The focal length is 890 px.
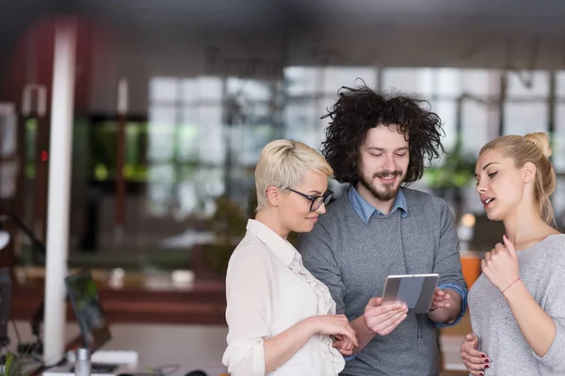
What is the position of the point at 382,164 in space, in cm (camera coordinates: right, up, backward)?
(33, 8, -295)

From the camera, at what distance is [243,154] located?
13.4m

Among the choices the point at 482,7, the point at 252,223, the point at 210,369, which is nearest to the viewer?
the point at 252,223

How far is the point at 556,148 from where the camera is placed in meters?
13.0

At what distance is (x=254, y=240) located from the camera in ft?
8.43

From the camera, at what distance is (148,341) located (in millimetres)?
7559

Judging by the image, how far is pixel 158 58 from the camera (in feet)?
45.9

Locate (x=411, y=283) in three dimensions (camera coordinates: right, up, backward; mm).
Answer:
(381, -283, -2650)

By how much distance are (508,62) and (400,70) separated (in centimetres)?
154

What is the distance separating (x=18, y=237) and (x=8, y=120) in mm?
2527

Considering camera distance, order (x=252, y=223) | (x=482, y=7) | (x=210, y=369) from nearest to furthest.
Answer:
(x=252, y=223) < (x=210, y=369) < (x=482, y=7)

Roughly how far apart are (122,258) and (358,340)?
35.2 ft

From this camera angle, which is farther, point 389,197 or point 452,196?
point 452,196

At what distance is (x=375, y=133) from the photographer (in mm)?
2980

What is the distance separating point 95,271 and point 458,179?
5288 millimetres

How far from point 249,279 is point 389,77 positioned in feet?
35.9

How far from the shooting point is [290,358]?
2502 millimetres

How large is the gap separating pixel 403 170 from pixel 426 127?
0.22 metres

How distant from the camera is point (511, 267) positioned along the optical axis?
2451mm

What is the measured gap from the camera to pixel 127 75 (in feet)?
46.1

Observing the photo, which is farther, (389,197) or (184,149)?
(184,149)

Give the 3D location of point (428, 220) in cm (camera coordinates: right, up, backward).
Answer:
(51, -11, -311)

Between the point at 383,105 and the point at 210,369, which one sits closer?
the point at 383,105
